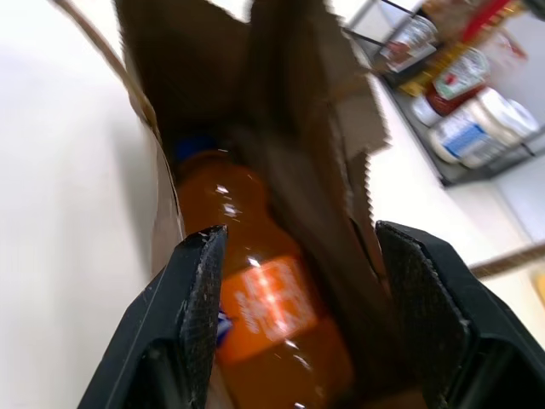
The estimated depth of point (304,391) from the camera is 14.1 centimetres.
The direct distance between point (498,304) and point (410,74) works out to 49.3 centimetres.
The camera sees point (304,351) at a depth of 14.6 centimetres.
Along the camera's viewing axis, point (260,206) is 18.3 centimetres out.
The image puts point (498,304) at a depth of 6.2 centimetres.
From where the picture was taken, point (461,55) is about 45.0 centimetres away.
From where the picture was taken, point (410,74) is about 47.9 centimetres away.
In camera coordinates, point (96,134) has a depth of 20.4 centimetres.
